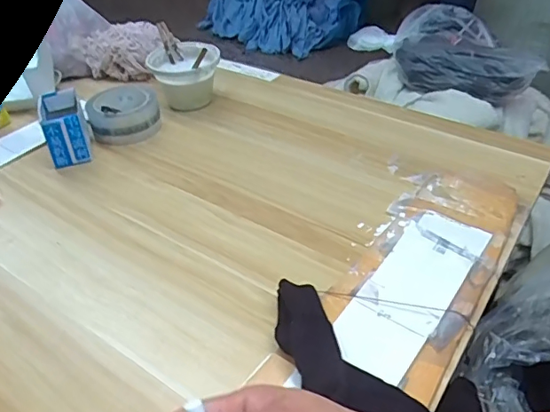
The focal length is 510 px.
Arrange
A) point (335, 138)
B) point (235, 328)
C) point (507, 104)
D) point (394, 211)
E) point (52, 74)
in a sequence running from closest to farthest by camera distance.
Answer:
point (235, 328) < point (394, 211) < point (335, 138) < point (52, 74) < point (507, 104)

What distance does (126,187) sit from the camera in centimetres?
65.2

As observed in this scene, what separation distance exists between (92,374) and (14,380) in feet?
0.22

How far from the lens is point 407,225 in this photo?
0.57 m

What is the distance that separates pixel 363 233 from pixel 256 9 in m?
2.14

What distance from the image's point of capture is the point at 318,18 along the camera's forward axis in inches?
96.92

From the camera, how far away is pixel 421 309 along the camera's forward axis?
474 mm

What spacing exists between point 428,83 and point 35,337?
884 millimetres

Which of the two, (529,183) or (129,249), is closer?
(129,249)

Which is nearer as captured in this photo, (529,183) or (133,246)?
(133,246)

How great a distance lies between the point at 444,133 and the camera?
72.7 cm

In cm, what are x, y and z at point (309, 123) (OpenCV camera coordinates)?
(5.1, -12.2, 75.7)

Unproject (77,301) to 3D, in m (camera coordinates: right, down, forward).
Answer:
(-0.198, 0.096, 0.511)

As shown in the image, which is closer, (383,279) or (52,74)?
(383,279)

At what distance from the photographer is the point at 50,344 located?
0.47 metres

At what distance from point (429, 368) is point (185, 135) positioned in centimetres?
47.7

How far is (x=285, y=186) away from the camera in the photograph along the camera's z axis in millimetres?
645

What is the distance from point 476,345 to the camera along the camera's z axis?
2.342ft

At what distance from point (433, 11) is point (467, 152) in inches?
24.58

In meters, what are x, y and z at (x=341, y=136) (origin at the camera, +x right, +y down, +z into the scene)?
(0.095, -0.099, 0.722)

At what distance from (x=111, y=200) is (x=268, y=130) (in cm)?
24.6

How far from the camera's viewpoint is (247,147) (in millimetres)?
718

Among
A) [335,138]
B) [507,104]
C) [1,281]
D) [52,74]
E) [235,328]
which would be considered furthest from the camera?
[507,104]
